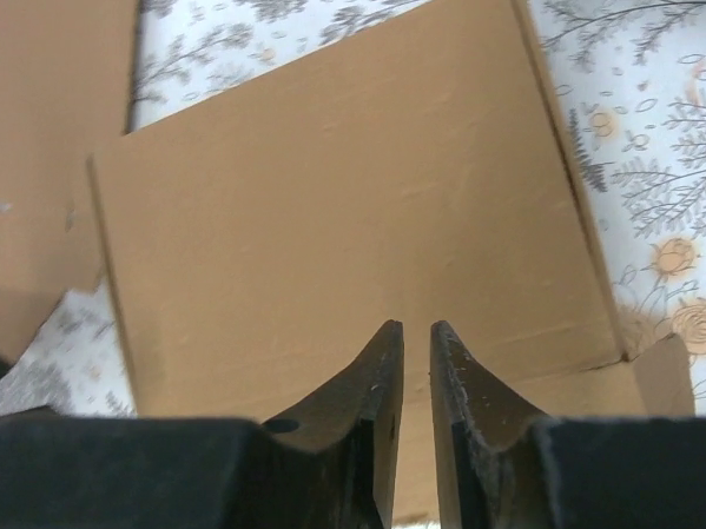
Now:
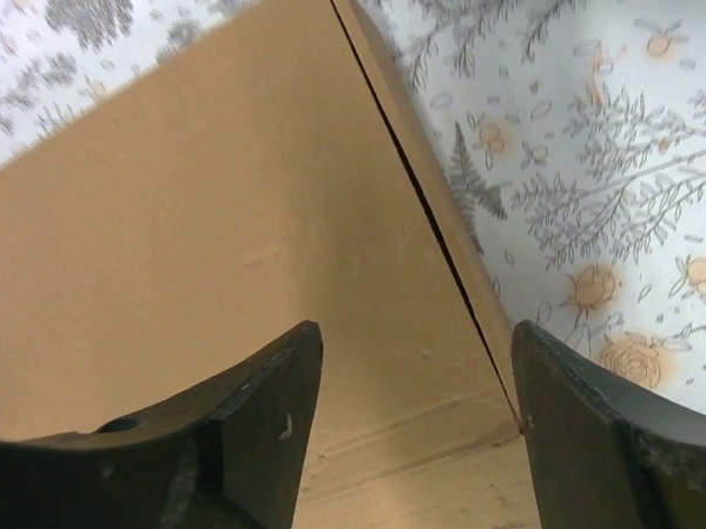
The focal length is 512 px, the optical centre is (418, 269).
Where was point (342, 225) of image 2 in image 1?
[489, 167]
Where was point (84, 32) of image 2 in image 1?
[262, 8]
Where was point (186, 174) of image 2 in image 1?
[363, 117]
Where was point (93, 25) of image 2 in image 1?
[271, 3]
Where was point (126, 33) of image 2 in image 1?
[299, 12]
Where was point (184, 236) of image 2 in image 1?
[353, 165]
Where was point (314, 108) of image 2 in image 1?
[478, 74]
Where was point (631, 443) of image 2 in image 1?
on the gripper
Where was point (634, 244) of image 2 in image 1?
out of view
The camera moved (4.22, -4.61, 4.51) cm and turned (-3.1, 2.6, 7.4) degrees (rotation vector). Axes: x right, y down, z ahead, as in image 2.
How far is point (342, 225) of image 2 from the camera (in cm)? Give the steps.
In image 1: (489, 167)
Lens distortion: small
Corrected for the turn = (489, 167) rotated by (3.1, -2.6, -7.4) degrees = (451, 132)
Parallax in x = 451 - 342 = 109 px
Pixels from centre = 451 - 418 = 33 px
Depth = (focal length × move right - pixels from centre × move ahead) / parallax = (512 × 4.22 - 33 × 4.51) / 109 = (2160.64 - 148.83) / 109 = 2011.81 / 109 = 18.5 cm
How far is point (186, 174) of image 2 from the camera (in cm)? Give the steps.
In image 1: (363, 117)
Lens distortion: small
Corrected for the turn = (363, 117) rotated by (3.1, -2.6, -7.4) degrees = (317, 95)
Parallax in x = 317 - 186 = 131 px
Pixels from centre = 317 - 418 = -101 px
Depth = (focal length × move right - pixels from centre × move ahead) / parallax = (512 × 4.22 - (-101) × 4.51) / 131 = (2160.64 - (-455.51)) / 131 = 2616.15 / 131 = 20.0 cm
